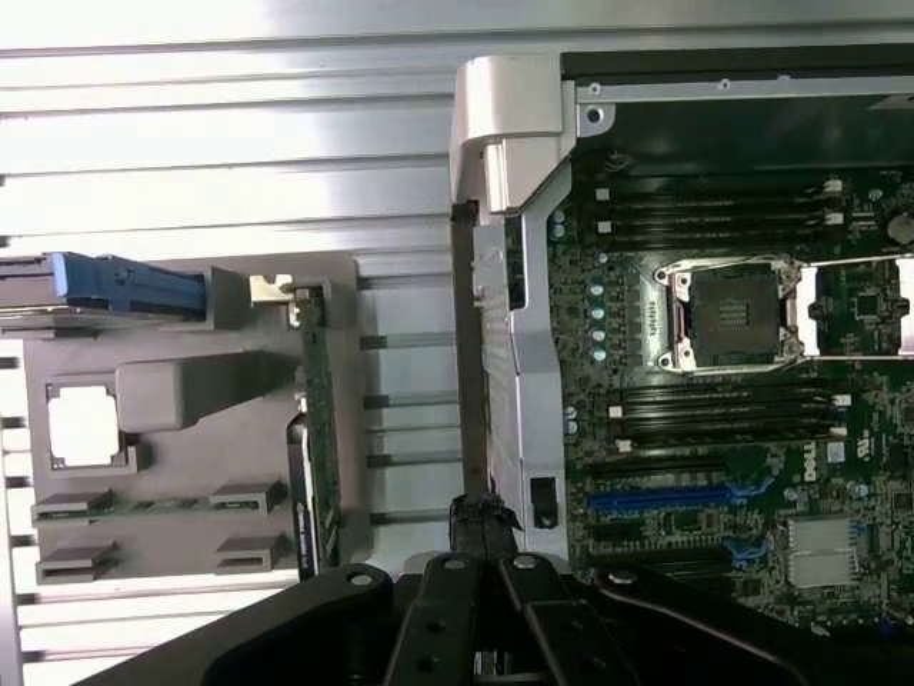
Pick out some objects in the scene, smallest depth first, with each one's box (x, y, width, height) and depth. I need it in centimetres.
1. green expansion card: [34, 497, 224, 28]; 35.4 cm
2. green motherboard: [548, 153, 366, 482]; 36.4 cm

